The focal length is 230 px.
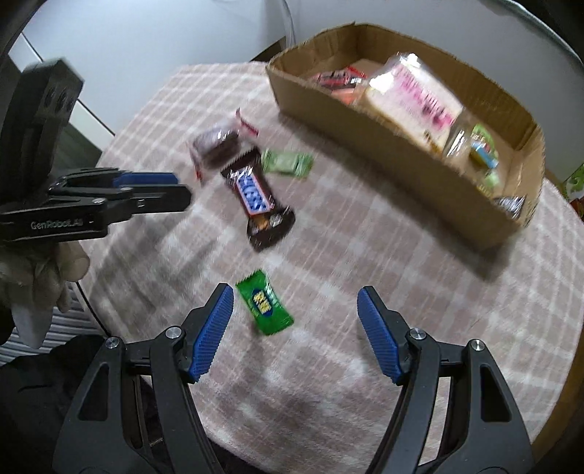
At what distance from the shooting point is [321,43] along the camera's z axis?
0.19m

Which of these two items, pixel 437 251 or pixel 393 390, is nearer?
pixel 393 390

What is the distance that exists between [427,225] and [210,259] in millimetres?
182

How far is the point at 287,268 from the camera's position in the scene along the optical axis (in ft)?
0.55

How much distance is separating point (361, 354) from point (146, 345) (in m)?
0.13

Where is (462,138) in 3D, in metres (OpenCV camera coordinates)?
(0.176, -0.096, 0.169)

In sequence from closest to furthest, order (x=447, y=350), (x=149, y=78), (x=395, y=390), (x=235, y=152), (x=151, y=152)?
(x=447, y=350) → (x=395, y=390) → (x=235, y=152) → (x=151, y=152) → (x=149, y=78)

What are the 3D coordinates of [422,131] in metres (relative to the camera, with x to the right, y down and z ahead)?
(0.098, -0.075, 0.139)

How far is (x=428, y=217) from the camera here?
0.16 metres

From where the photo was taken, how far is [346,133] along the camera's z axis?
0.559 feet

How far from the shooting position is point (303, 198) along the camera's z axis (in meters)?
0.19

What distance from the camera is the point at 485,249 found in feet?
0.46

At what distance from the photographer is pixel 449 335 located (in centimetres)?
12.6

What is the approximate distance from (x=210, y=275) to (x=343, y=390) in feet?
0.46

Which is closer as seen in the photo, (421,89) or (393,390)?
(393,390)

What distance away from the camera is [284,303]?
15.9cm

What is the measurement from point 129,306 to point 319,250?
7.91 inches
